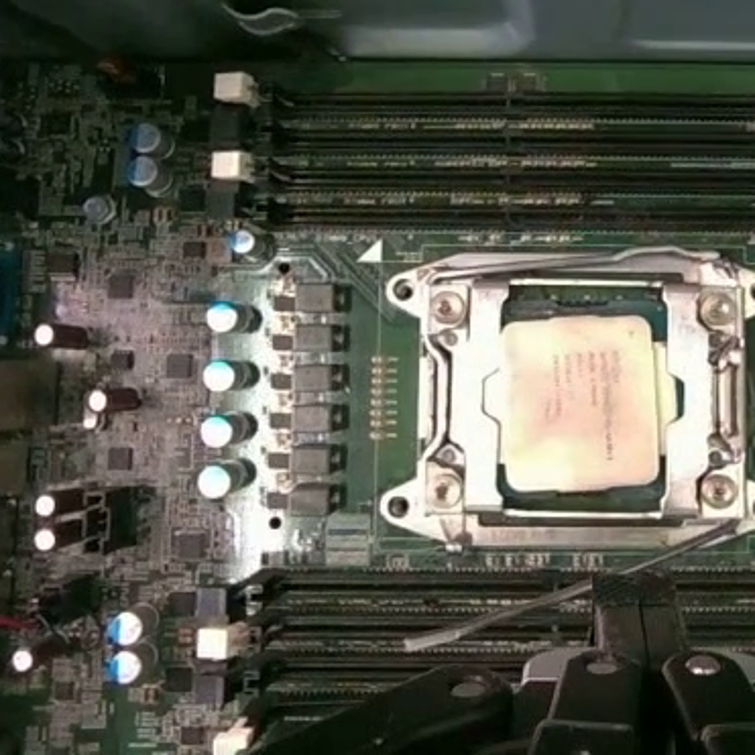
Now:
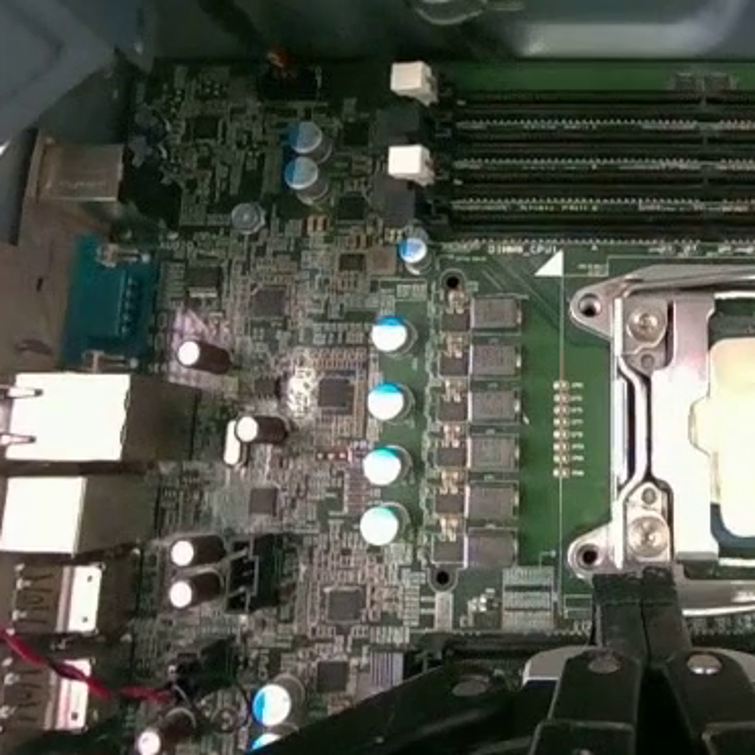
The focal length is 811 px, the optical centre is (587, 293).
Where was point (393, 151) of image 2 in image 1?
[216, 156]
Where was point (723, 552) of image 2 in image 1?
[507, 504]
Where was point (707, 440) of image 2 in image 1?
[496, 410]
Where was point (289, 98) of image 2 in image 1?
[135, 96]
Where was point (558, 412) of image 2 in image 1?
[375, 382]
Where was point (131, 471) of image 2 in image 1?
[1, 437]
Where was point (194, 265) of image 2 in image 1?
[53, 252]
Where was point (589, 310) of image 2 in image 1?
[403, 293]
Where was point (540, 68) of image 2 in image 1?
[367, 67]
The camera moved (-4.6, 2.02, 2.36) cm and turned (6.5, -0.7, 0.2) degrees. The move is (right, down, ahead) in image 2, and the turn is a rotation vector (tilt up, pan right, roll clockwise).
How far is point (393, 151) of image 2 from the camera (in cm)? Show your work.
Same point in image 1: (216, 156)
Lens distortion: small
With the camera's turn undone = (216, 156) rotated by (-6.5, 0.7, -0.2) degrees = (232, 251)
Parallax in x = 232 - 393 = -161 px
Pixels from centre = 232 - 587 = -355 px
Depth = (focal length × move right - pixels from centre × move ahead) / parallax = (811 × (-4.6) - (-355) × 2.36) / (-161) = (-3730.6 - (-837.8)) / (-161) = -2892.8 / (-161) = 18.0 cm
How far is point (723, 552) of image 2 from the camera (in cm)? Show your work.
Same point in image 1: (507, 504)
Lens distortion: small
With the camera's turn undone = (507, 504) rotated by (-6.5, 0.7, -0.2) degrees = (515, 606)
Parallax in x = 515 - 723 = -208 px
Pixels from centre = 515 - 587 = -72 px
Depth = (focal length × move right - pixels from centre × move ahead) / parallax = (811 × (-4.6) - (-72) × 2.36) / (-208) = (-3730.6 - (-169.92)) / (-208) = -3560.68 / (-208) = 17.1 cm
